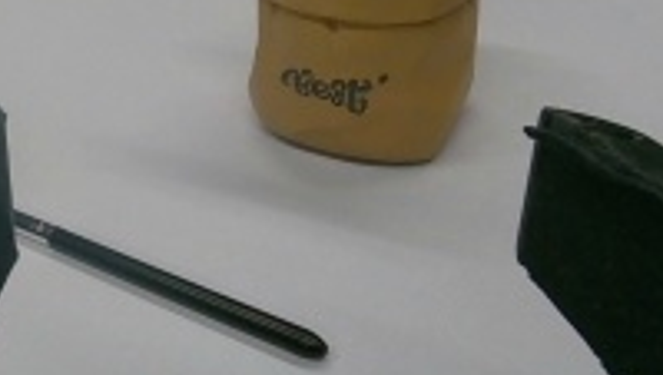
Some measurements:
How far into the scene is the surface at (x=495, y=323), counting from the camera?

21.5 centimeters.

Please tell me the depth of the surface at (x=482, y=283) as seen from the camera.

22.6 centimeters.

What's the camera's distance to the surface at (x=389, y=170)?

26.5 centimeters.

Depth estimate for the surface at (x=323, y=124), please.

25.6 centimeters.

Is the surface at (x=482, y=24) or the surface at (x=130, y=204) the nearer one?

The surface at (x=130, y=204).

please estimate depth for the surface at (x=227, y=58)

33.1 centimeters.

